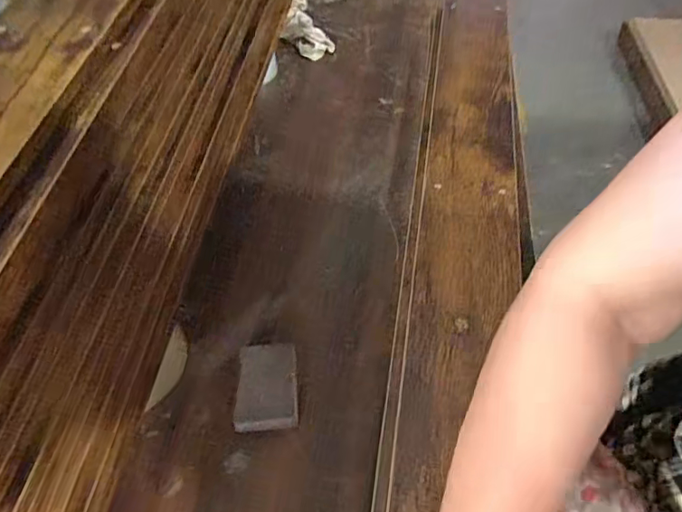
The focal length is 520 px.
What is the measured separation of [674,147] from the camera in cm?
25.1

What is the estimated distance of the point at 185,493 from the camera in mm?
404

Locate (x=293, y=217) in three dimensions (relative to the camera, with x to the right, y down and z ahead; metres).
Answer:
(-0.054, -0.044, 0.589)

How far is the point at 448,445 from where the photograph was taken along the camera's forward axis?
0.378 m

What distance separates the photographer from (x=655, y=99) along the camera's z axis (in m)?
2.053

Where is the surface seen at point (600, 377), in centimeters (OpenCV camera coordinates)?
(14.3, 6.7, 28.7)

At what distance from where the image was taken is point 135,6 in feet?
1.319

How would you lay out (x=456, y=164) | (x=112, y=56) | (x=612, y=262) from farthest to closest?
(x=456, y=164) → (x=112, y=56) → (x=612, y=262)

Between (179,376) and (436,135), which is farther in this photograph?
(436,135)

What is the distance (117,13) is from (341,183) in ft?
0.989

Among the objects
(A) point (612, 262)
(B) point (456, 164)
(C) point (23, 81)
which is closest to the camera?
(A) point (612, 262)

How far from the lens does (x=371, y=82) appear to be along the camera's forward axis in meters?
0.777

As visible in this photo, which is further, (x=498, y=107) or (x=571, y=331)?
(x=498, y=107)

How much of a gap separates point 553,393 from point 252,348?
0.865ft

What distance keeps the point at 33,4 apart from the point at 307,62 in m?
0.461

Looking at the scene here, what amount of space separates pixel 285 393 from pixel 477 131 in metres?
0.376

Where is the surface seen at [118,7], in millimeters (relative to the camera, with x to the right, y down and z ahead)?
(-167, -187, 390)

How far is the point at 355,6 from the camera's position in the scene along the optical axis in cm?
91.5

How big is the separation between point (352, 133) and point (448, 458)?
1.421 ft

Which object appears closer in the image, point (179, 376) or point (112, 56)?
point (112, 56)

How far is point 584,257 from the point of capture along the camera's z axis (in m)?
0.285

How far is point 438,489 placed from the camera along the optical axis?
36.2cm

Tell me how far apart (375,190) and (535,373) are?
366 mm
